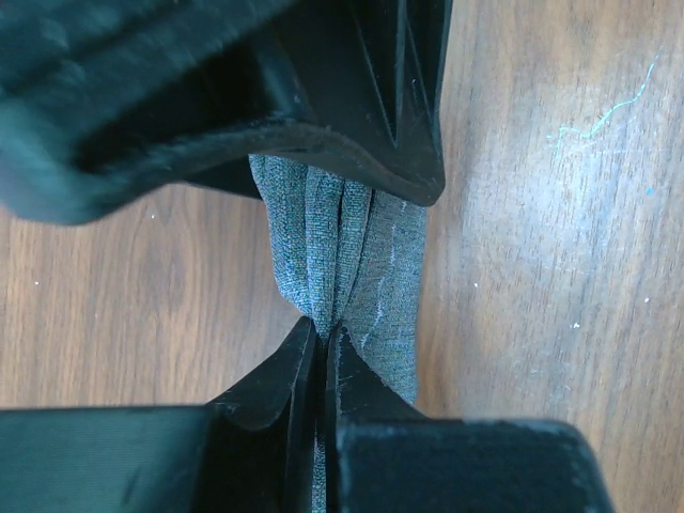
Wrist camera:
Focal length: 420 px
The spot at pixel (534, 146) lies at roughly 7.4 inches from the camera.
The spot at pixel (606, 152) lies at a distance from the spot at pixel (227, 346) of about 8.2 inches.
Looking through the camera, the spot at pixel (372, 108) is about 3.8 inches away.
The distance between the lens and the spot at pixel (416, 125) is 4.6 inches.
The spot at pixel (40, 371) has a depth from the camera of 10.2 inches.
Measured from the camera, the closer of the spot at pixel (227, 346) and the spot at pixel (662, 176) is the spot at pixel (662, 176).
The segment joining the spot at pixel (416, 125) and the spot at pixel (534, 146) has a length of 3.9 inches.
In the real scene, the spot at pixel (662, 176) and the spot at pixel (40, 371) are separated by 14.0 inches, point to point.
